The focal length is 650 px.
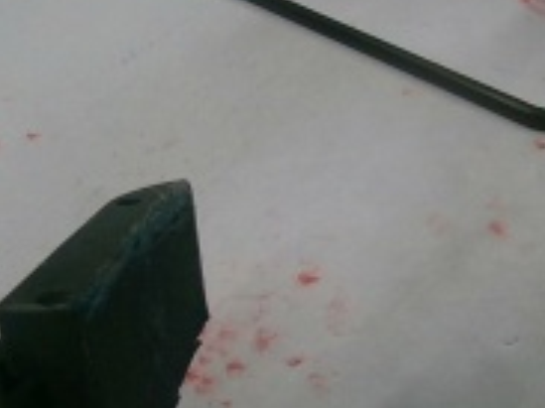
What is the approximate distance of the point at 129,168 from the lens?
18.7 cm

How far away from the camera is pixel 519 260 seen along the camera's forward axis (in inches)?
5.44

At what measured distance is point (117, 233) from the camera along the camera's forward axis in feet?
0.311

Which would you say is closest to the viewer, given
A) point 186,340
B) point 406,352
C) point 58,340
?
point 58,340

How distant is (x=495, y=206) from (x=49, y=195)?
0.118 metres

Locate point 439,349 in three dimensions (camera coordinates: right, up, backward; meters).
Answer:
(0.035, -0.030, -0.130)

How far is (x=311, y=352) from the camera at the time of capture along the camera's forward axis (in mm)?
137

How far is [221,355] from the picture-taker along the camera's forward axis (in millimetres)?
142

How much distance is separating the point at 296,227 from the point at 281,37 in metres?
0.075

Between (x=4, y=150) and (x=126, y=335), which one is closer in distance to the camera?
(x=126, y=335)

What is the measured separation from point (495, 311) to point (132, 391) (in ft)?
0.260

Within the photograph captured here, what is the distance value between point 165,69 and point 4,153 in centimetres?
5.2

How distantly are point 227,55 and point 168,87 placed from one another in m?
0.021

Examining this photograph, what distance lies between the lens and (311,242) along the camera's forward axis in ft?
0.511

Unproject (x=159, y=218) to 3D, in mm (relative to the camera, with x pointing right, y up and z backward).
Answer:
(-16, -2, -101)

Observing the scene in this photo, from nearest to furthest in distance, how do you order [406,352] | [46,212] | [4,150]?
[406,352]
[46,212]
[4,150]

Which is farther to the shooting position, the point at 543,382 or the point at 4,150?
the point at 4,150

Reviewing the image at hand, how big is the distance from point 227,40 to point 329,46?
0.109 ft

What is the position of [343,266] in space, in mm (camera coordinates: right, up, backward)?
(17, -15, -149)

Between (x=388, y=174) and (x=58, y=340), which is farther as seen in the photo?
(x=388, y=174)

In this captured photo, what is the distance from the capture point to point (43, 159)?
19.7cm

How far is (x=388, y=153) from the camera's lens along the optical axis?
6.60 inches

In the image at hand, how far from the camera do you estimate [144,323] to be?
9.2cm
